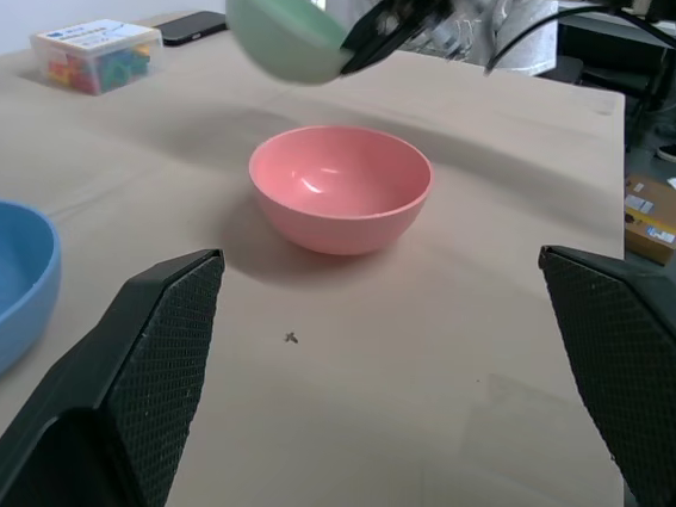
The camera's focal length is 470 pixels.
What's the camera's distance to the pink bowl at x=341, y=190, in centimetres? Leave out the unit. 39.9
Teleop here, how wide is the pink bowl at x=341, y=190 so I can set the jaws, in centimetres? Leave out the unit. 12.1
